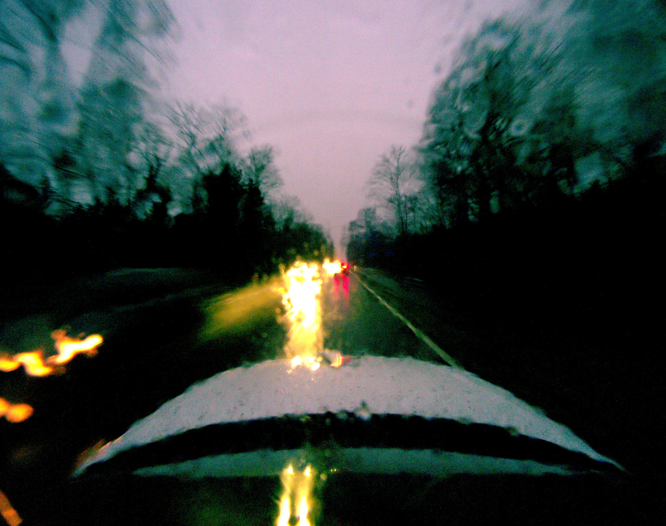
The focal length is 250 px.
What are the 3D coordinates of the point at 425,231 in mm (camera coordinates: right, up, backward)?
(8624, 2915, -24417)

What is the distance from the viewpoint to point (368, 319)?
6.50 meters

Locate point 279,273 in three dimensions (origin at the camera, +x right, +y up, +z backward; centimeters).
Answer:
(-958, -190, -4114)

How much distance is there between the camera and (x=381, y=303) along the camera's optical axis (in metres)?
10.1

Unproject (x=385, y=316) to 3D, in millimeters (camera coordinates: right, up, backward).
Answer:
(1338, -1529, -6984)

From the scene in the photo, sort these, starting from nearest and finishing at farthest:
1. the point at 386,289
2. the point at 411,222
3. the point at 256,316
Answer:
1. the point at 256,316
2. the point at 386,289
3. the point at 411,222

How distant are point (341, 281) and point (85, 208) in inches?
859

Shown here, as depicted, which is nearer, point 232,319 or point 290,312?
point 232,319

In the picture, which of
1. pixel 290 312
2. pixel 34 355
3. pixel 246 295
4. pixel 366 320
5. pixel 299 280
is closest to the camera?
pixel 34 355

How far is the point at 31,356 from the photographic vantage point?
3179mm

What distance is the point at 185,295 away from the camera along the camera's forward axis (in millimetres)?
4585

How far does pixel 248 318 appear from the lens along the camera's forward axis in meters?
7.33

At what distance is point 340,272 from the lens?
94.4 feet

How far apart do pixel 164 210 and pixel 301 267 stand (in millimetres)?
21585

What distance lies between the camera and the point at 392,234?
4032 cm

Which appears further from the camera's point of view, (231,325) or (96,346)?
(231,325)

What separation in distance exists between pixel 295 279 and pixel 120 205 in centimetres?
1463

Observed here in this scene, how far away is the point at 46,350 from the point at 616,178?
55.6ft

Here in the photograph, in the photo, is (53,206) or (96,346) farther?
(53,206)

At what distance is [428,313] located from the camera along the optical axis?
766 centimetres

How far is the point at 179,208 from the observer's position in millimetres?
23637

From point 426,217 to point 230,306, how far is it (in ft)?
71.2

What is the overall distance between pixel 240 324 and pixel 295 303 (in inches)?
124
